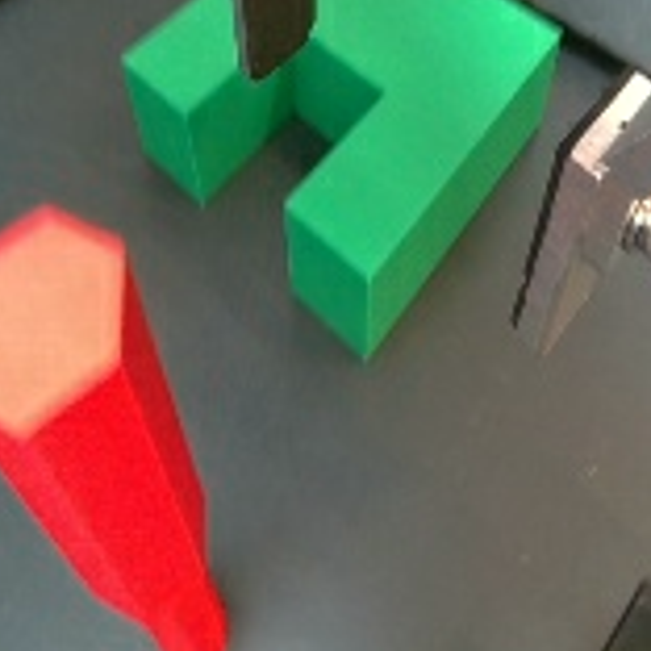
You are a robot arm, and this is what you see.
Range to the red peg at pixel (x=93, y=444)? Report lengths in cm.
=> 7.8
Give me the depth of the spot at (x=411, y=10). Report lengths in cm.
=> 21.2
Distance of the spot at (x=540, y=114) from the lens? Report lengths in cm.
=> 22.6
